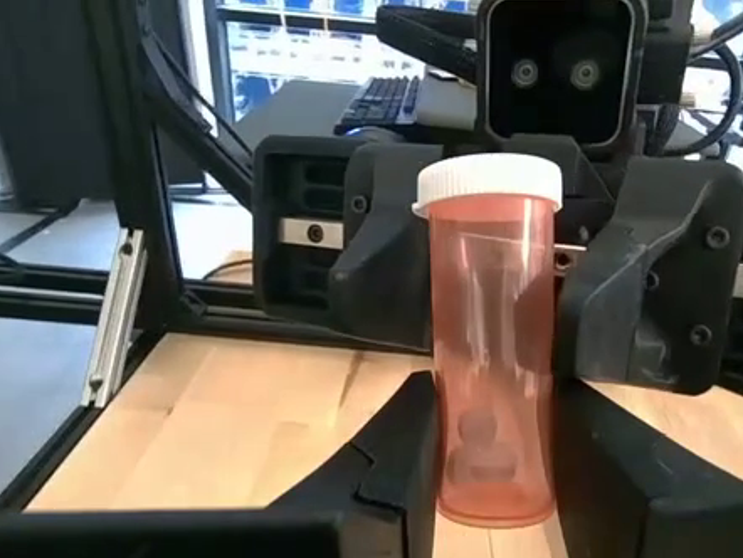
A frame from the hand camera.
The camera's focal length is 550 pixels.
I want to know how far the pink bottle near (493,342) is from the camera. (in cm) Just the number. 9.2
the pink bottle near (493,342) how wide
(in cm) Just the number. 2.1
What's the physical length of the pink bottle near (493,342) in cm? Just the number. 6.3
